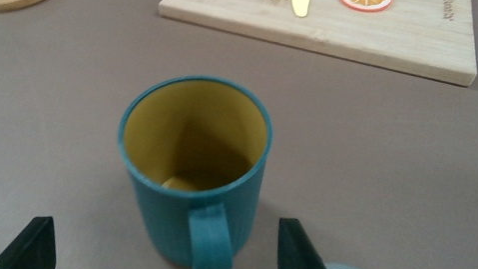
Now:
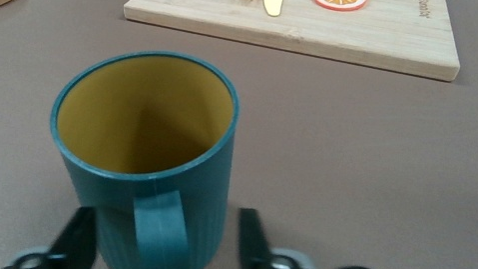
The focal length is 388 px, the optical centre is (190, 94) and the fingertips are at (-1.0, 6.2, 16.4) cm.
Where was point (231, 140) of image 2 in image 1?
[265, 161]
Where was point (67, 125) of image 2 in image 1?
[128, 140]
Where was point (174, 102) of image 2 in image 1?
[214, 116]
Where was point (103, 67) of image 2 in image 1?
[156, 90]
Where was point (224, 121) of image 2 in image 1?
[258, 142]
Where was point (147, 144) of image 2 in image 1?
[188, 148]
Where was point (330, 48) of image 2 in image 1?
[354, 51]
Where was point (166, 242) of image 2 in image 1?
[215, 244]
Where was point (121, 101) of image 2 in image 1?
[169, 116]
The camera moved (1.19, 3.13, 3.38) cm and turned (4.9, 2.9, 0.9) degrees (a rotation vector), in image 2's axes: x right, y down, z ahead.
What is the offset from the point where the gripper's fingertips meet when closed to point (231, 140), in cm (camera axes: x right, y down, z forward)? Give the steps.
Same point in image 1: (265, 161)
Lens distortion: small
Corrected for the turn = (265, 161) rotated by (-4.9, -2.9, -0.9) degrees = (247, 194)
Parallax in y = 194 - 140 = 54 px
Pixels from centre = 194 - 94 = 100 px
Depth = (focal length · move down - pixels from centre · move ahead) / parallax = (388 · 3.13 - 100 · 3.38) / 54 = (1214.44 - 338) / 54 = 876.44 / 54 = 16.2 cm
Right of the camera = (x - centre x) · depth / focal length = (231 - 190) · 16.2 / 388 = 1.7 cm
Down from the camera = (y - centre y) · depth / focal length = (140 - 94) · 16.2 / 388 = 1.9 cm
Offset = (right, down, depth) - fingertips = (1.7, 1.9, 16.2) - (-1.0, 6.2, 16.4) = (2.7, -4.3, -0.2) cm
Between the fingers? no
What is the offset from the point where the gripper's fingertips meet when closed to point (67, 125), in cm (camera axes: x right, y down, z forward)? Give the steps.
Same point in image 1: (128, 140)
Lens distortion: small
Corrected for the turn = (128, 140) rotated by (-4.9, -2.9, -0.9) degrees = (108, 176)
Parallax in y = 176 - 125 = 51 px
Pixels from centre = 176 - 94 = 82 px
Depth = (focal length · move down - pixels from centre · move ahead) / parallax = (388 · 3.13 - 82 · 3.38) / 51 = (1214.44 - 277.16) / 51 = 937.28 / 51 = 18.4 cm
Right of the camera = (x - centre x) · depth / focal length = (67 - 190) · 18.4 / 388 = -5.8 cm
Down from the camera = (y - centre y) · depth / focal length = (125 - 94) · 18.4 / 388 = 1.5 cm
Offset = (right, down, depth) - fingertips = (-5.8, 1.5, 18.4) - (-1.0, 6.2, 16.4) = (-4.8, -4.7, 2.0) cm
Between the fingers? no
